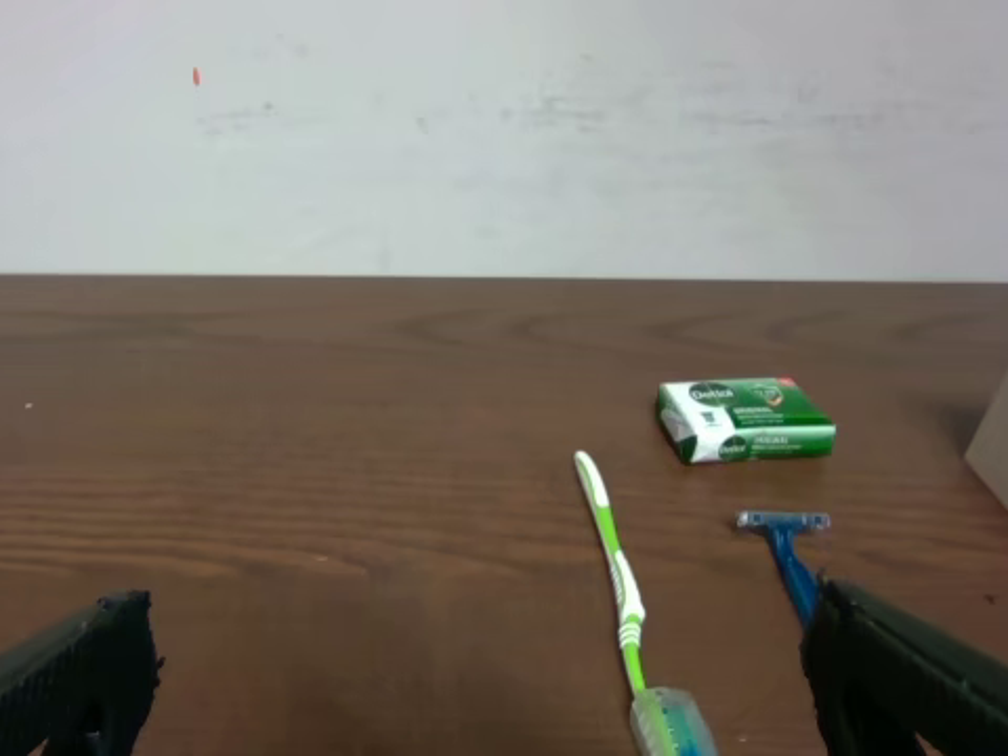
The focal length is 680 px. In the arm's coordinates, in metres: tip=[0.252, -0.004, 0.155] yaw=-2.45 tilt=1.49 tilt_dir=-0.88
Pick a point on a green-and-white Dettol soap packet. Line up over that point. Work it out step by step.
Green-and-white Dettol soap packet: at (740, 418)
Where the gripper would land: below the image
Offset right in the image: about 0.160 m
Offset up in the image: about 0.254 m
Image right, in the arm's axes = (cos(yaw), sin(yaw)) = (cos(-2.45), sin(-2.45)) = (-0.770, -0.638)
Image up, in the arm's axes = (-sin(yaw), cos(yaw)) = (0.638, -0.770)
Move = offset right * image right + offset up * image up = 0.160 * (-0.770, -0.638) + 0.254 * (0.638, -0.770) = (0.039, -0.298) m
Goal = tip + move = (0.252, -0.004) + (0.039, -0.298) = (0.291, -0.302) m
Distance to move = sqrt(0.039^2 + (-0.298)^2) = 0.301 m
Lined up to begin with (within 0.02 m)? 0.301 >= 0.02, so no
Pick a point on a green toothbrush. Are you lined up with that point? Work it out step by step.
Green toothbrush: at (675, 723)
Where the gripper would land: below the image
Offset right in the image: about 0.082 m
Offset up in the image: about 0.082 m
Image right, in the arm's axes = (cos(yaw), sin(yaw)) = (cos(-2.45), sin(-2.45)) = (-0.770, -0.638)
Image up, in the arm's axes = (-sin(yaw), cos(yaw)) = (0.638, -0.770)
Move = offset right * image right + offset up * image up = 0.082 * (-0.770, -0.638) + 0.082 * (0.638, -0.770) = (-0.011, -0.115) m
Goal = tip + move = (0.252, -0.004) + (-0.011, -0.115) = (0.241, -0.119) m
Distance to move = sqrt((-0.011)^2 + (-0.115)^2) = 0.116 m
Lined up (within 0.02 m)? 0.116 >= 0.02, so no
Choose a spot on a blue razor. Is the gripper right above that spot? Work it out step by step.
Blue razor: at (778, 526)
Where the gripper would land: below the image
Offset right in the image: about 0.162 m
Offset up in the image: about 0.189 m
Image right, in the arm's axes = (cos(yaw), sin(yaw)) = (cos(-2.45), sin(-2.45)) = (-0.770, -0.638)
Image up, in the arm's axes = (-sin(yaw), cos(yaw)) = (0.638, -0.770)
Move = offset right * image right + offset up * image up = 0.162 * (-0.770, -0.638) + 0.189 * (0.638, -0.770) = (-0.004, -0.249) m
Goal = tip + move = (0.252, -0.004) + (-0.004, -0.249) = (0.248, -0.253) m
Distance to move = sqrt((-0.004)^2 + (-0.249)^2) = 0.249 m
Lined up (within 0.02 m)? 0.249 >= 0.02, so no
